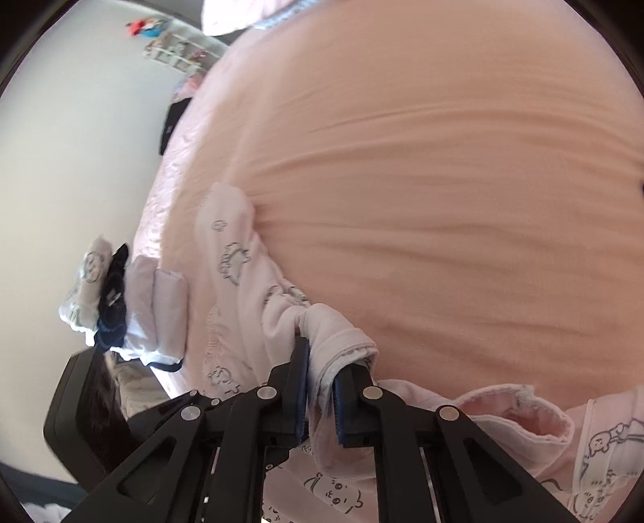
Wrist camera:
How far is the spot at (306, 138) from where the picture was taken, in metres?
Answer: 0.218 metres
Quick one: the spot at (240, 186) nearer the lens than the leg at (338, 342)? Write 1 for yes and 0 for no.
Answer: 0
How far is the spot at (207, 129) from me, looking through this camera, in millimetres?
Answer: 462 millimetres
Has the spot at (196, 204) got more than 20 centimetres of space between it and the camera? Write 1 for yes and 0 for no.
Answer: 1
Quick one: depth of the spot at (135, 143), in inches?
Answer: 54.5 inches
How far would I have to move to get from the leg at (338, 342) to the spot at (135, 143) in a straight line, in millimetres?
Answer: 2305 millimetres
